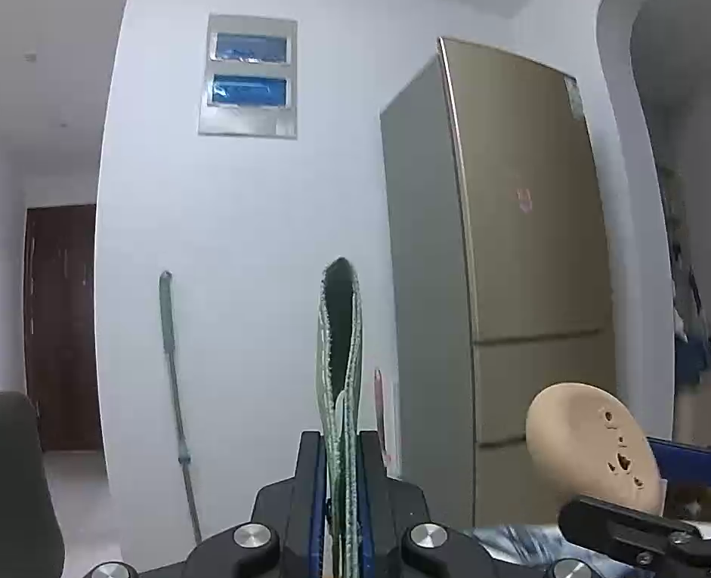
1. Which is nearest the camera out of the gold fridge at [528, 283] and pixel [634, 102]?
the gold fridge at [528, 283]
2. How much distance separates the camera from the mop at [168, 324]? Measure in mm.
around 1291 mm
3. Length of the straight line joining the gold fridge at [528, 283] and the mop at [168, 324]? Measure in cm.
around 101.2 cm
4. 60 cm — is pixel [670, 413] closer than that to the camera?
no
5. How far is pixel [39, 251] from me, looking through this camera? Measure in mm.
around 3388 mm
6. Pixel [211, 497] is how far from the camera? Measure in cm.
around 128.3 cm
